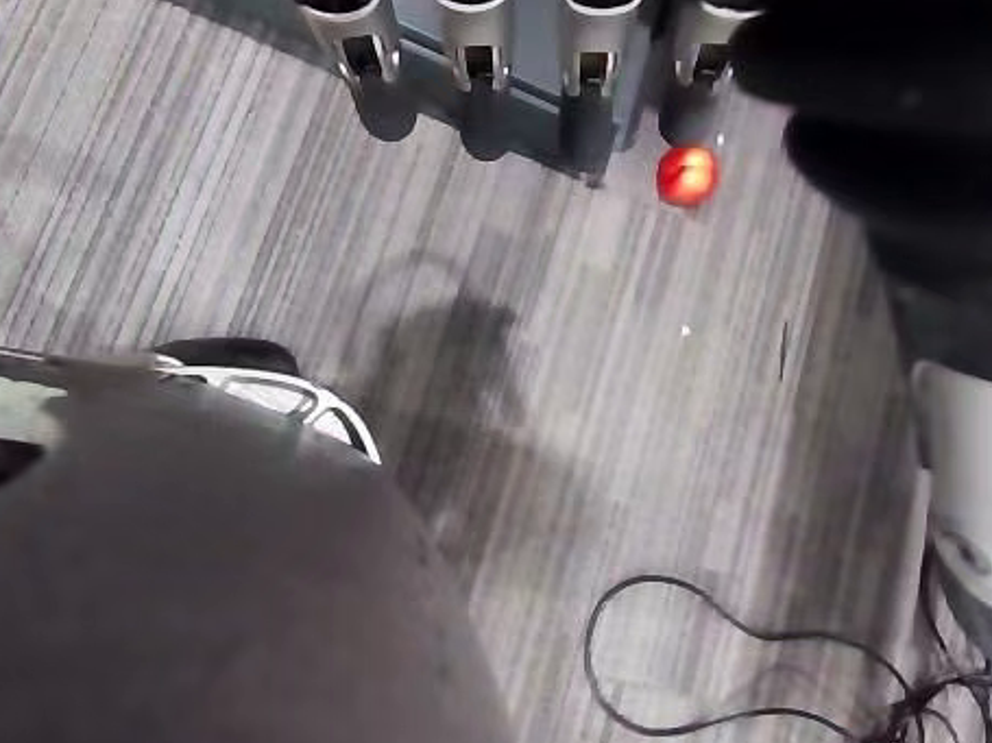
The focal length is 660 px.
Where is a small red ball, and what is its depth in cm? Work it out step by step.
Pixel: (685, 177)
Edges: (657, 176), (718, 176)
Apparent size = 718 - 657 = 61 px
True size ≈ 6.0 cm
Distance = focal length · true size / apparent size = 660 · 6.0 / 61 = 64.9 cm
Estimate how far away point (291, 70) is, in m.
0.595
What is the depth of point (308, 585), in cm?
12.4
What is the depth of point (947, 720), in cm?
75.6
